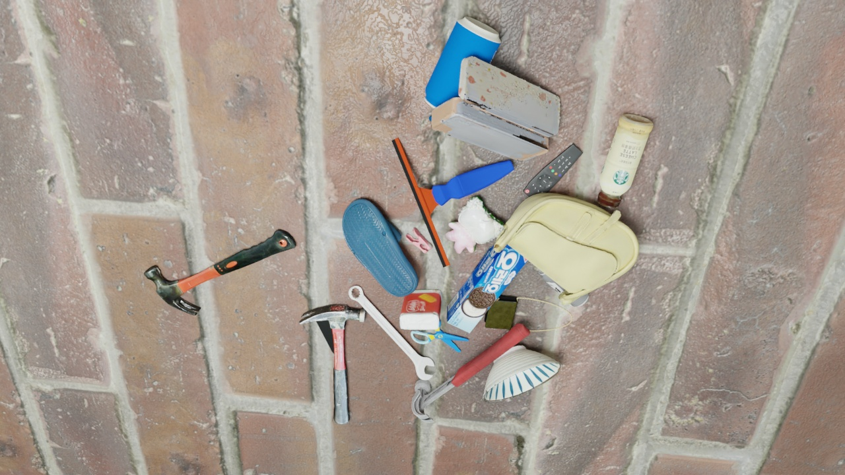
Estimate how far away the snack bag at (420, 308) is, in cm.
120.9
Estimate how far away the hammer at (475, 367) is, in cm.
127.0
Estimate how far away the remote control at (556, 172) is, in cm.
110.4
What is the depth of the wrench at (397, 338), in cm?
129.2
